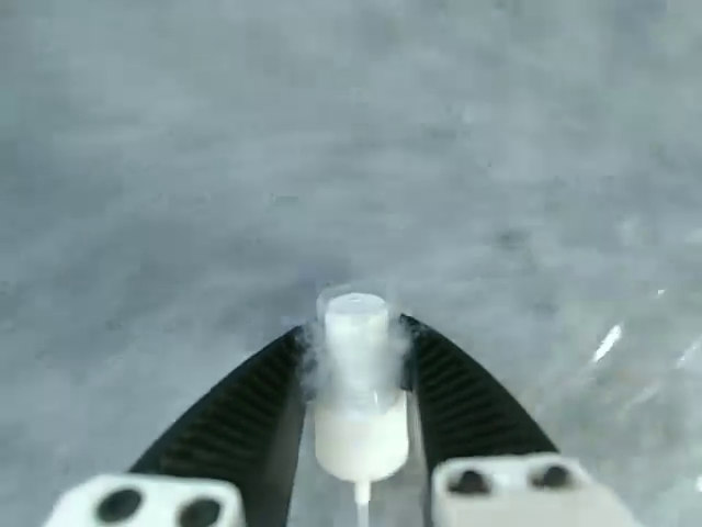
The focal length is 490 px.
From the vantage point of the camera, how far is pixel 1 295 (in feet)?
0.45

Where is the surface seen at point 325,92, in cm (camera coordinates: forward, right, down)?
(10.9, -0.6, -3.7)

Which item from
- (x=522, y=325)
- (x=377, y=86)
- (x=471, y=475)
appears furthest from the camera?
(x=522, y=325)

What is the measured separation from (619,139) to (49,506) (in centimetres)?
20.8

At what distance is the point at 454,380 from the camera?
0.10 metres

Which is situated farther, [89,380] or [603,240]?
[89,380]

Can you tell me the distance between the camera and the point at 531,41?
10.1 centimetres

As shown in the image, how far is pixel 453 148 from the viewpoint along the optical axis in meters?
0.11

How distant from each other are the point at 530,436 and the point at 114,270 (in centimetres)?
10.8

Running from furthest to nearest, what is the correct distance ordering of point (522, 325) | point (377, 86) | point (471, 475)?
point (522, 325) → point (377, 86) → point (471, 475)

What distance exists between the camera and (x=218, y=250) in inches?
5.01

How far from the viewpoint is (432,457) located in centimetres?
8.5

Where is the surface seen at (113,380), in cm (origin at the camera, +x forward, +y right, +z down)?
(14.7, -7.0, 3.5)

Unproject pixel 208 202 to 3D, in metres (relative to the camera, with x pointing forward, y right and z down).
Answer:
(0.122, -0.035, -0.015)

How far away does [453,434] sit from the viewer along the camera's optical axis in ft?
0.29

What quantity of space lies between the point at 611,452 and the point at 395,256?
0.285 ft

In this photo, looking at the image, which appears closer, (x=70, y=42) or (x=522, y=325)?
(x=70, y=42)

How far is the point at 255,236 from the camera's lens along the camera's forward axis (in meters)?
0.12

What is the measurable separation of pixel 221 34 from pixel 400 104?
4.1 cm

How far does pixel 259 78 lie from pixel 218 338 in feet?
0.23

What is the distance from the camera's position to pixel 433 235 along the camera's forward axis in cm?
12.1

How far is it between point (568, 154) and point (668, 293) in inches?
1.76

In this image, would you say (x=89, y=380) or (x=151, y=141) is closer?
(x=151, y=141)
